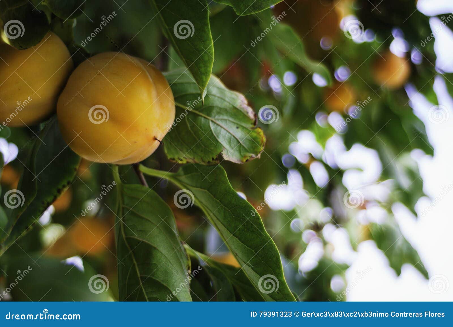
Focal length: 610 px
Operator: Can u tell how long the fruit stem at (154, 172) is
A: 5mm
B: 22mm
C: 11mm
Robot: B: 22mm
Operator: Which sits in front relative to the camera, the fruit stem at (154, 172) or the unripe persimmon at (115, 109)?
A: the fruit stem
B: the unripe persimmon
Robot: B: the unripe persimmon
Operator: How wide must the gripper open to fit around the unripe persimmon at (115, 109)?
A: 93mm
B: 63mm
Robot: B: 63mm
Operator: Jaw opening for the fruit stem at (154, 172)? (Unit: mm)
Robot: 5mm
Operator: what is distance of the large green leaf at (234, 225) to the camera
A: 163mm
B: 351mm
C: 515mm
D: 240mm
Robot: B: 351mm
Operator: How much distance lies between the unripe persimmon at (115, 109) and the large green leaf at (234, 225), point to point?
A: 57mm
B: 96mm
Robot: B: 96mm
